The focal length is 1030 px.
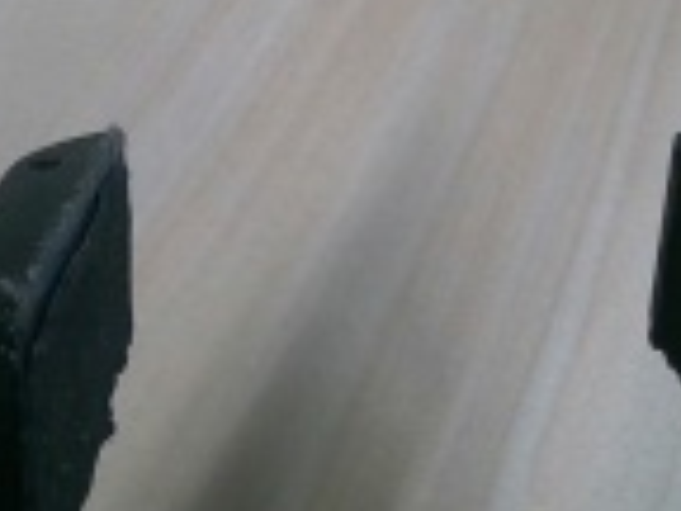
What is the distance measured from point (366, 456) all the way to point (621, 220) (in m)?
0.055

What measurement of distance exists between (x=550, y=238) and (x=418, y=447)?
0.038m

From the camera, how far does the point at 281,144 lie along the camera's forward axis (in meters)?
0.154

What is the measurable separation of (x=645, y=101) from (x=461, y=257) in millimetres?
44

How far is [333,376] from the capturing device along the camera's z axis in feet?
0.473

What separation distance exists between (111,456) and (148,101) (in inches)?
2.03

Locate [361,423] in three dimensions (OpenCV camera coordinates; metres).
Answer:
(0.003, 0.022, 0.143)

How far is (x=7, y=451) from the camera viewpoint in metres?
0.072

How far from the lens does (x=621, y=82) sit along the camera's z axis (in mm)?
170

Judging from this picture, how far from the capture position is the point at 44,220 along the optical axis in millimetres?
82

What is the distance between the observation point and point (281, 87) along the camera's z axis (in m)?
0.157

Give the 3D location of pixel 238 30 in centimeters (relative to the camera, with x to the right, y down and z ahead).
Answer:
(-1.6, -3.5, 15.8)

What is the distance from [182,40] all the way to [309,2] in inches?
0.87

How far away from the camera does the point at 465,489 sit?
143 millimetres

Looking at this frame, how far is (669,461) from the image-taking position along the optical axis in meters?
0.150

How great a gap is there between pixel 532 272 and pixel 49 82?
0.077 meters

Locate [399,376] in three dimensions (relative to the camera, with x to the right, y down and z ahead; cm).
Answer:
(0.8, 1.6, 14.6)

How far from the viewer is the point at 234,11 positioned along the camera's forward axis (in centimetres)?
15.9
